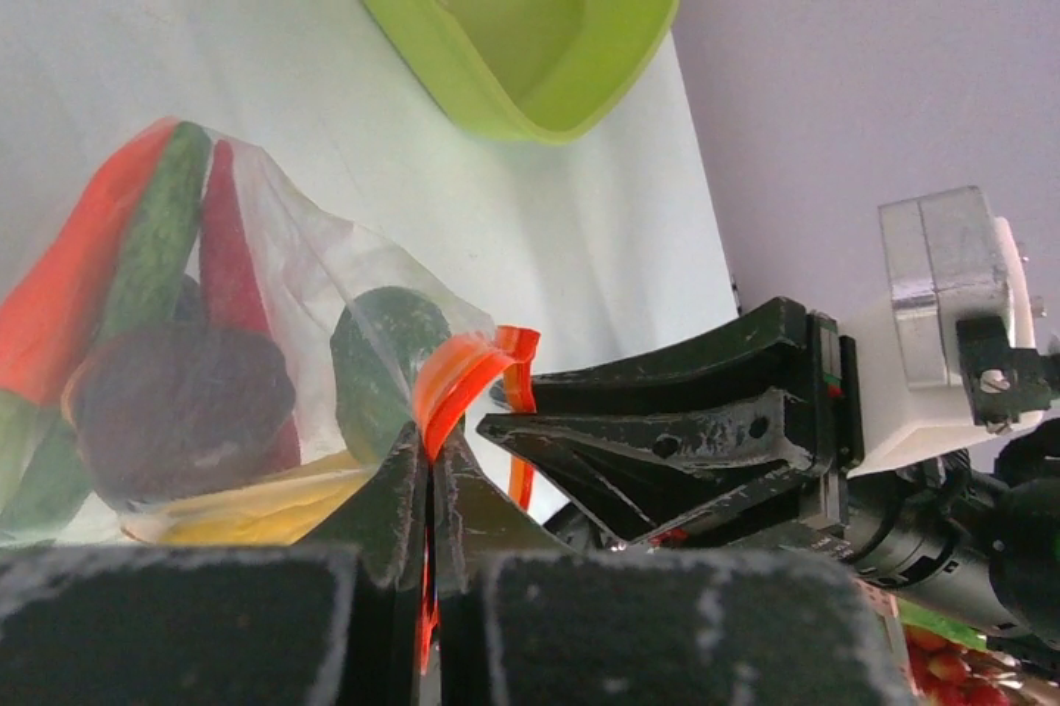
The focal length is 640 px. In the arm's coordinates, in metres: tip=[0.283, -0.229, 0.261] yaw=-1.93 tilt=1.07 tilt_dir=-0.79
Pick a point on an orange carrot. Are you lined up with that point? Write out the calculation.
Orange carrot: pixel (39, 331)
Where the gripper would land, going straight down: (172, 409)
Error right in the picture: about -0.061 m
Error up in the picture: about 0.039 m
Picture right, in the arm's axes = (cos(yaw), sin(yaw)) = (cos(-1.93), sin(-1.93)) = (-0.352, -0.936)
Picture up, in the arm's axes = (-sin(yaw), cos(yaw)) = (0.936, -0.352)
Move = error right * picture right + error up * picture up = -0.061 * (-0.352, -0.936) + 0.039 * (0.936, -0.352) = (0.058, 0.043) m
Goal = tip + move = (0.283, -0.229) + (0.058, 0.043) = (0.341, -0.186) m
Length of the move = sqrt(0.058^2 + 0.043^2) = 0.072 m
Lined up (within 0.02 m)? 0.072 >= 0.02, so no
